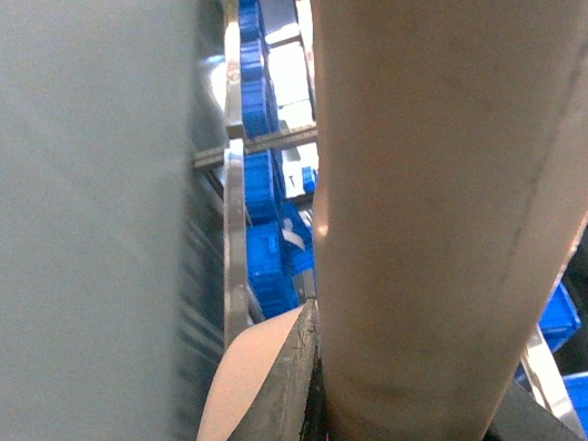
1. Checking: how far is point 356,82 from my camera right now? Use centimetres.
4.5 centimetres from the camera.
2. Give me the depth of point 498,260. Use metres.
The camera is 0.049 metres from point 498,260.
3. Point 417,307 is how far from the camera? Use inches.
Close to 2.1 inches.
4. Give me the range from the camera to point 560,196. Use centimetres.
Roughly 4.5 centimetres.
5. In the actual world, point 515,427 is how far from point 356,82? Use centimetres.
About 5.6 centimetres apart.
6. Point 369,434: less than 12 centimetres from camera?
yes
